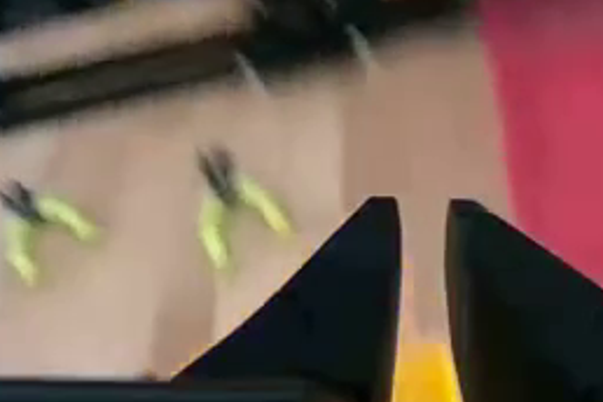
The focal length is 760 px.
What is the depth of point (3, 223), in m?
0.660
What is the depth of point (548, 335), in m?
0.066
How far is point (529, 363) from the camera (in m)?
0.069
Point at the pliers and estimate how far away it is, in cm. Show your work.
Position in the image: (232, 192)
Endpoints: (198, 219), (260, 185)
Apparent size = sqrt((260 - 198)^2 + (219 - 185)^2) = 71 px
Physical size ≈ 5.3 cm
Depth = focal length * physical size / apparent size = 760 * 5.3 / 71 = 56.7 cm
